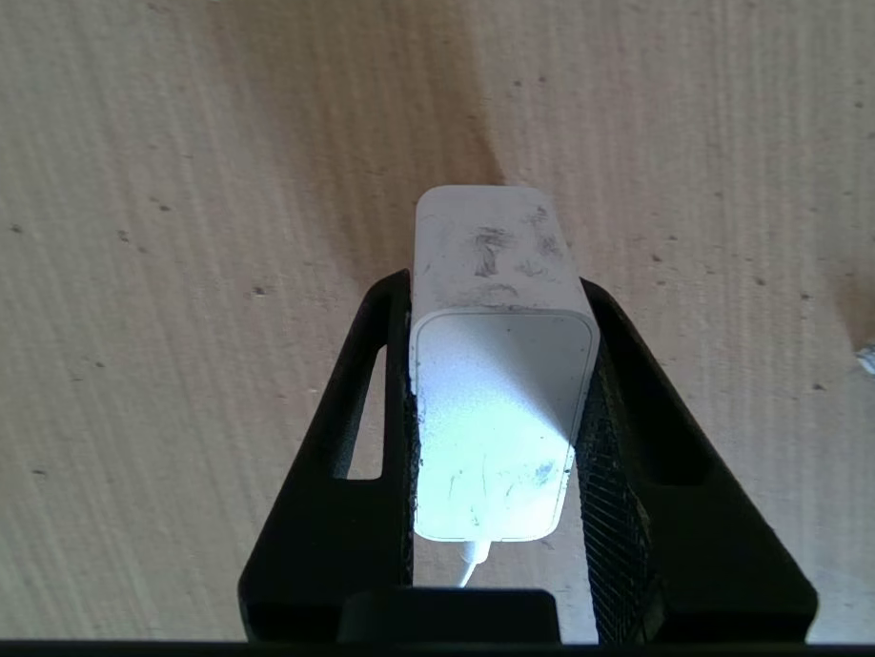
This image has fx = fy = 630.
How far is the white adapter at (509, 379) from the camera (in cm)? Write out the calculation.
Physical size ≈ 2.8 cm
Edges: (411, 379), (589, 379)
Size in pixels = 589 − 411 = 178 px
Depth = focal length × physical size / size in pixels = 630 × 2.8 / 178 = 9.9 cm
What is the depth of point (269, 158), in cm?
13.4
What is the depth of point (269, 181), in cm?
13.6
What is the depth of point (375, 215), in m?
0.138
